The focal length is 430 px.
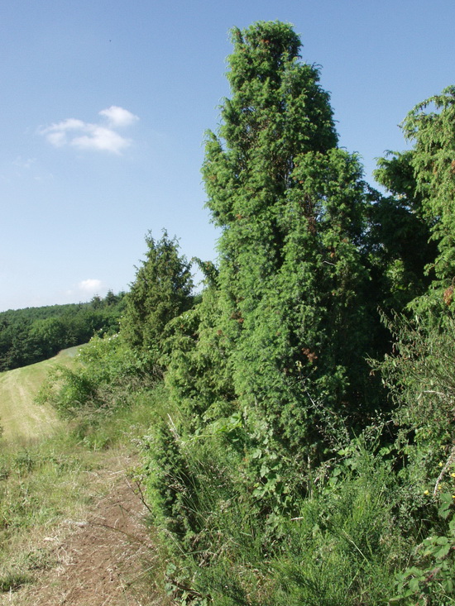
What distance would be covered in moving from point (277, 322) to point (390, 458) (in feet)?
5.09

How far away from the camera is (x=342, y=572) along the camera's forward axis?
7.16 ft

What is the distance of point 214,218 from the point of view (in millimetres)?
5125

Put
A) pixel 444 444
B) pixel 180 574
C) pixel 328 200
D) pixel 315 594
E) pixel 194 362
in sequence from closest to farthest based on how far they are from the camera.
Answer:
pixel 315 594, pixel 180 574, pixel 444 444, pixel 328 200, pixel 194 362

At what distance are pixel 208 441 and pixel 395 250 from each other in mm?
2881

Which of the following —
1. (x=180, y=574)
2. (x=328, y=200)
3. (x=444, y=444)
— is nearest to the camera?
(x=180, y=574)

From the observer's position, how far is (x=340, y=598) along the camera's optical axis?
6.94 ft

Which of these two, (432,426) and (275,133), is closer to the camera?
(432,426)

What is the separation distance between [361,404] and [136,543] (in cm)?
241

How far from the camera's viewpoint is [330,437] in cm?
348

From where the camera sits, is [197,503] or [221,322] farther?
[221,322]

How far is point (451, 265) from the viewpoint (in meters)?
4.19

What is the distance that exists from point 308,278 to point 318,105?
81.8 inches

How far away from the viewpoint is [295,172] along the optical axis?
14.6ft

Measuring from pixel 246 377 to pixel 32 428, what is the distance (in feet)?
28.5

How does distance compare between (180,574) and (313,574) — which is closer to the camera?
(313,574)

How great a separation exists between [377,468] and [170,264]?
9083 mm

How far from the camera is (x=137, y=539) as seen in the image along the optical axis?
345 centimetres

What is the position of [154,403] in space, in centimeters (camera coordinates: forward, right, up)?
(780, -131, -179)

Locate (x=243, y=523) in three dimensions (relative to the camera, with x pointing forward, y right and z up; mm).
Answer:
(2917, 109, -1485)

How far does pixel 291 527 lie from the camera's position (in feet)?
8.64

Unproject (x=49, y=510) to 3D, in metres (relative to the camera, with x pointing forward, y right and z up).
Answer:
(4.37, -1.78, -2.08)

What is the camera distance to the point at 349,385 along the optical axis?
413 cm
